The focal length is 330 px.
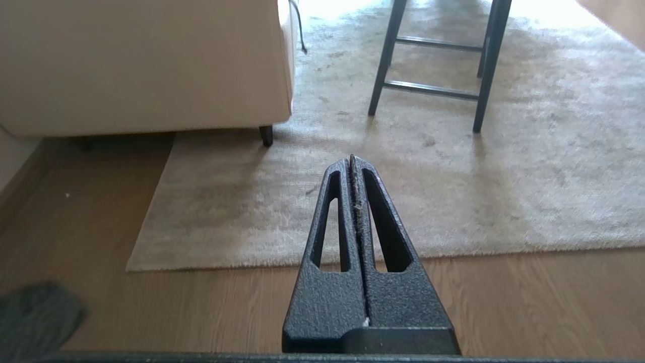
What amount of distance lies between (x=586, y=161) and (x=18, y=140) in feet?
5.87

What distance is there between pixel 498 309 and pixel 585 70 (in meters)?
1.21

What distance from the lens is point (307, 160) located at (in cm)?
106.9

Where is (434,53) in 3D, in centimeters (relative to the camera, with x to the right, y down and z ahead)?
(50.8, -60.1, 146.9)

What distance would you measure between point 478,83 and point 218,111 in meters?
1.03

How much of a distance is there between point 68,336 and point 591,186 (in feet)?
4.77

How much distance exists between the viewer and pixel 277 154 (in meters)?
1.09

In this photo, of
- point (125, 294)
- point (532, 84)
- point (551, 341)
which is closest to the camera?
point (551, 341)

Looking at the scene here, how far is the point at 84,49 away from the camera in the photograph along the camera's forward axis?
77.4 cm

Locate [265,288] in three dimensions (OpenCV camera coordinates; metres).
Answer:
(-0.141, 0.255, 0.801)

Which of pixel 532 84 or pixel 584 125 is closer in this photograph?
pixel 584 125

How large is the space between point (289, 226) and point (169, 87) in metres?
0.49

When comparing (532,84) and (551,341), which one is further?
(532,84)

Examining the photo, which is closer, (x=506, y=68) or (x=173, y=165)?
(x=173, y=165)

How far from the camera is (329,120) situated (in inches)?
47.06

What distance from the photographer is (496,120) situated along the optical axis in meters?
1.16

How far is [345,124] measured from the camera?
1.18 meters

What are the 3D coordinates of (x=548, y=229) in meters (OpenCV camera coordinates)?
(0.614, 0.119, 0.874)

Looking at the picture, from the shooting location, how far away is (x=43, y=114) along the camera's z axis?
91.6 cm

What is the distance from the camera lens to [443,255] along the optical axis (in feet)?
2.73

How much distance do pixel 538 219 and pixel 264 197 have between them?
782 millimetres

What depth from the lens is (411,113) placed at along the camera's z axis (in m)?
1.21

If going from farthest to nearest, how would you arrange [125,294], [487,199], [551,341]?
[487,199]
[125,294]
[551,341]
